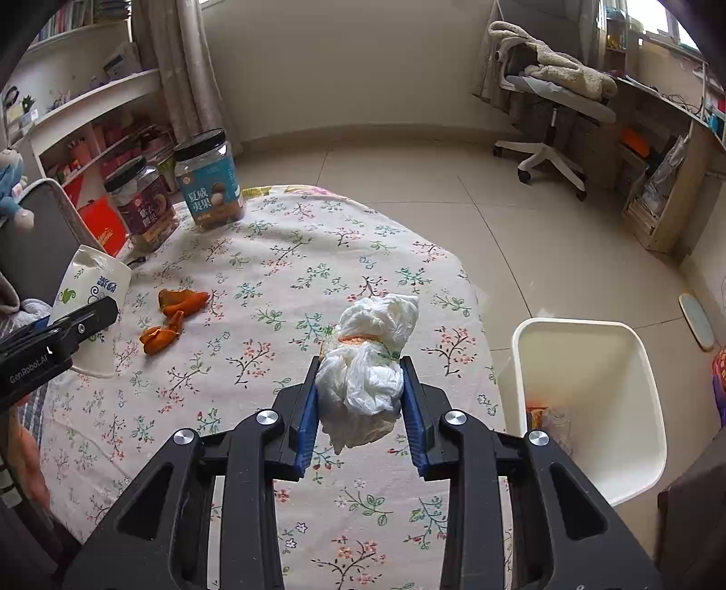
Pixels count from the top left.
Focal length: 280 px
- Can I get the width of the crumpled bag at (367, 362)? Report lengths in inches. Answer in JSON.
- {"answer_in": 1.2}
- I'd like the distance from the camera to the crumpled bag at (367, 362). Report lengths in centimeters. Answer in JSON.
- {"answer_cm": 9.8}
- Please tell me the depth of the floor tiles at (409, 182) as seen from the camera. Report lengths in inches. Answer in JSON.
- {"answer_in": 41.7}
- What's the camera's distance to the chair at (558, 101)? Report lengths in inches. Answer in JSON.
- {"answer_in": 27.5}
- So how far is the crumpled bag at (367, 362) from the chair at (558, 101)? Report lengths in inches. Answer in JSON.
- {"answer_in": 50.0}
